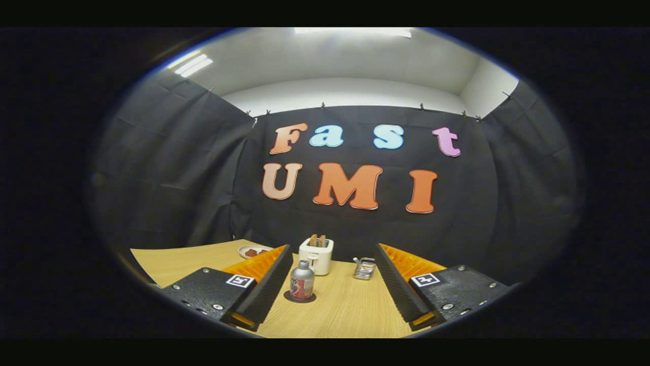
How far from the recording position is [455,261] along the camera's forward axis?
73.7 centimetres

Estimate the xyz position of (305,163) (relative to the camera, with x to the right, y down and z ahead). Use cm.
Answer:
(-16.0, -19.4, 107.2)

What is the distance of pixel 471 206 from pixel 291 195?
3.912ft

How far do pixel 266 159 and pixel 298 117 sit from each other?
1.464ft

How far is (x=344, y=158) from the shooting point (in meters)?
1.009

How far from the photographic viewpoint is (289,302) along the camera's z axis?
0.410 meters

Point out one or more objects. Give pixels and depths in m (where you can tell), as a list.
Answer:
- wooden table (345, 310)
- white toaster (316, 255): 0.649 m
- dark round coaster (311, 299)
- clear glass cup (364, 268)
- small plate (252, 251)

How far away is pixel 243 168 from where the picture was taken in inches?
45.86

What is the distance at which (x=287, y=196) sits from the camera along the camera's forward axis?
3.540 ft

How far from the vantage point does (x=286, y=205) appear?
1.077 meters

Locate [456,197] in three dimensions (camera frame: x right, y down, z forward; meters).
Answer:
(0.774, 0.058, 0.805)

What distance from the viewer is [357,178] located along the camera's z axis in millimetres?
961

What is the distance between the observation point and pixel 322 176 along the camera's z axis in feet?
3.359

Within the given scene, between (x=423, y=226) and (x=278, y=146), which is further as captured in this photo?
(x=278, y=146)

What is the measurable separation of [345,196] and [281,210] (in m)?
0.454

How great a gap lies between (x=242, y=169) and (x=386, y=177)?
1.041 meters

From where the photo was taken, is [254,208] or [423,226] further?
[254,208]
